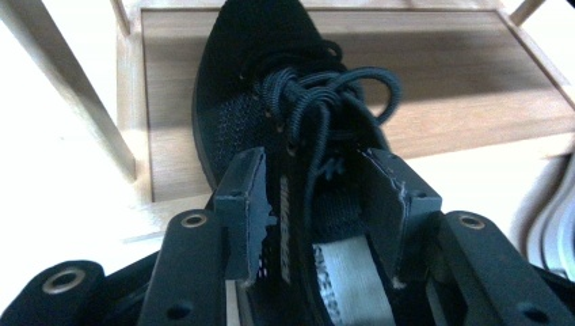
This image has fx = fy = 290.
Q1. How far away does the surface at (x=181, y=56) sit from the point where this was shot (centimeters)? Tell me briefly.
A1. The distance between the lens and the surface at (x=181, y=56) is 25.2 cm.

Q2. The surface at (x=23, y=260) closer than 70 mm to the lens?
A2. no

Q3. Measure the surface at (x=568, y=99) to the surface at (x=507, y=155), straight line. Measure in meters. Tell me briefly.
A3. The surface at (x=507, y=155) lies at a distance from the surface at (x=568, y=99) of about 0.133 m.

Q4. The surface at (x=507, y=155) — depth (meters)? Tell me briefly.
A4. The surface at (x=507, y=155) is at a depth of 0.266 m.

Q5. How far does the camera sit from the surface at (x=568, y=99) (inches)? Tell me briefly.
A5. The surface at (x=568, y=99) sits 12.5 in from the camera.

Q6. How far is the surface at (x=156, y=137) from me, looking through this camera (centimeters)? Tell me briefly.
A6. Looking through the camera, the surface at (x=156, y=137) is about 21.2 cm away.

